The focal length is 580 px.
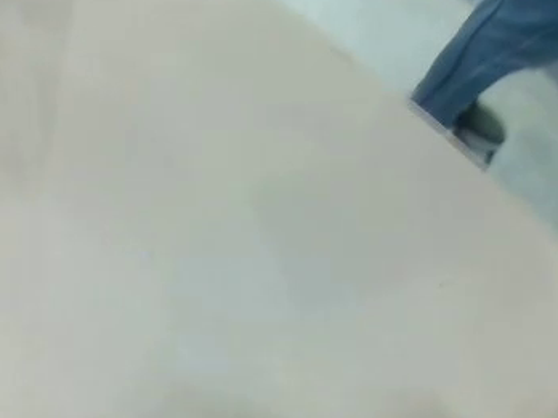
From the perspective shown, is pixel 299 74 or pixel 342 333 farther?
pixel 299 74

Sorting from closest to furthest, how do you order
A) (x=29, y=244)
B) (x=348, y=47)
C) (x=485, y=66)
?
(x=29, y=244), (x=485, y=66), (x=348, y=47)

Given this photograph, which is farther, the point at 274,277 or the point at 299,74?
the point at 299,74

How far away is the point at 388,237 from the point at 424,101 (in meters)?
1.012

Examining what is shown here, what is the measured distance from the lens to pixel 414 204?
39.7 centimetres

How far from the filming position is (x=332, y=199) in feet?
1.265

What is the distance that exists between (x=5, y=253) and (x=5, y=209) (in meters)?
0.030

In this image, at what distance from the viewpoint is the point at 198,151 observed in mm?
377

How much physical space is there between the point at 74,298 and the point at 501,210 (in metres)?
0.307

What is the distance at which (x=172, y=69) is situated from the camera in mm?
390

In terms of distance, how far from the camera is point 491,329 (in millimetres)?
383

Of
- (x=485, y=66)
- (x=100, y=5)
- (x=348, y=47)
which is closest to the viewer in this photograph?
(x=100, y=5)

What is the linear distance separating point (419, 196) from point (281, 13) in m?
0.170

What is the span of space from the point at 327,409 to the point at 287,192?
14.3cm

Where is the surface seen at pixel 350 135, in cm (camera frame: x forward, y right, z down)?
(40.2, 5.1, -5.2)

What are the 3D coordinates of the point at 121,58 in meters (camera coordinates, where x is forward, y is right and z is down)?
(0.386, -0.109, -0.108)

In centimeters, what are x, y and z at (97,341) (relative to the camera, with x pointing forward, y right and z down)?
(33.0, -11.0, 8.0)

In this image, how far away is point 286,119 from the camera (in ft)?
1.299

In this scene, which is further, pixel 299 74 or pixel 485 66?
pixel 485 66

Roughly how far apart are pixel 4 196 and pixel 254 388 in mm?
203

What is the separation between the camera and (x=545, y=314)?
0.396 m

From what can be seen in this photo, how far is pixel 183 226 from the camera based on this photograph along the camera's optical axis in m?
0.361

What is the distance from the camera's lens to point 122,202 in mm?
357
